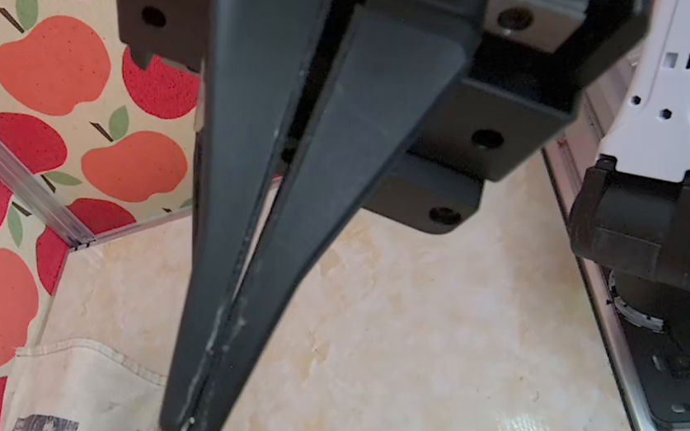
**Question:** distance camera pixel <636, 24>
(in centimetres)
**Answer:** 12.0 cm

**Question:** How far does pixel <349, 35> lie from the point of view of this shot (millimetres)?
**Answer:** 101 mm

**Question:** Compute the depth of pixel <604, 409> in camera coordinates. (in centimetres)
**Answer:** 51.0 cm

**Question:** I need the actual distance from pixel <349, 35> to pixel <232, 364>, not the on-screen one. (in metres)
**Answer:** 0.056 m

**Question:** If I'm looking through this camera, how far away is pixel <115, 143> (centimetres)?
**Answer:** 81.6 cm

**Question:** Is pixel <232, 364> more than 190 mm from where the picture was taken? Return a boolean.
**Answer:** false

